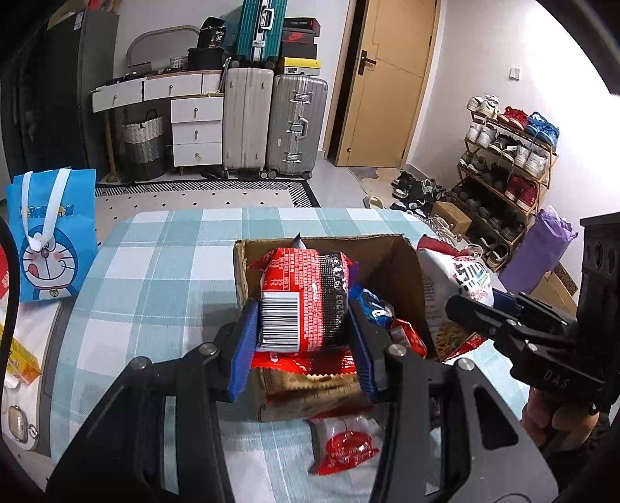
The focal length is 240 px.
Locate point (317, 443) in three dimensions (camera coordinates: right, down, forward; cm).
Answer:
(1.8, 25.4, 22.2)

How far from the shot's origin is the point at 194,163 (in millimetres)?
1954

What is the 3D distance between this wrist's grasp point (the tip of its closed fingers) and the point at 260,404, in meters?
0.105

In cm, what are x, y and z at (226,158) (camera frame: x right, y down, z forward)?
(-68.8, -76.6, 198.4)

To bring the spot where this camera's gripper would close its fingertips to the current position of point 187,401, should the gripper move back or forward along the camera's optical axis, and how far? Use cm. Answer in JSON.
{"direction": "back", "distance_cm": 8.2}

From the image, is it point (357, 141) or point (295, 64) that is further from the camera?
point (357, 141)

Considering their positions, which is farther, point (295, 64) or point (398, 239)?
point (295, 64)

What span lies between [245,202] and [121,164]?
5.070 ft

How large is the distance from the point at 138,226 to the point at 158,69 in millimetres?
2091

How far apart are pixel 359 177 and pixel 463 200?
1137mm

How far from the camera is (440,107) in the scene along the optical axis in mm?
2189

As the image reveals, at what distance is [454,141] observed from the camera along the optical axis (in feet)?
6.836

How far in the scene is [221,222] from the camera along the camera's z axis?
1.800 ft

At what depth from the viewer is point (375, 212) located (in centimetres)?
70.8

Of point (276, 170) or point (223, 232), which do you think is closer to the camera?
point (223, 232)

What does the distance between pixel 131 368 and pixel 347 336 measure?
3.64 inches

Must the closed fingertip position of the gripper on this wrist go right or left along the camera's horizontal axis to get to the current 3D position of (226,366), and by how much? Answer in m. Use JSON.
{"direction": "left", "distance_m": 0.025}

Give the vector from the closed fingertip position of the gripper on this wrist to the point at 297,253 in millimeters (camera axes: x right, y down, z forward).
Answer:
(-3, -29, 1)

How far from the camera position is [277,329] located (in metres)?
0.107

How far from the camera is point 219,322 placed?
0.346 meters

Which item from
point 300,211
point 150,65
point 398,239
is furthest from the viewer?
point 150,65

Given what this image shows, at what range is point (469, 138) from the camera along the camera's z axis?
5.080ft

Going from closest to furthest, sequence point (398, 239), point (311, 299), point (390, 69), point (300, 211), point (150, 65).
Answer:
point (311, 299) → point (398, 239) → point (300, 211) → point (150, 65) → point (390, 69)

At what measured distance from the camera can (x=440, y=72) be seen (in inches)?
78.74

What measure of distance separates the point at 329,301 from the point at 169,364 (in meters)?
0.077

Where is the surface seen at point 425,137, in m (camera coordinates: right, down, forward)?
(1.560, -1.342, 2.553)

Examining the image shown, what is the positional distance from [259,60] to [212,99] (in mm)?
509
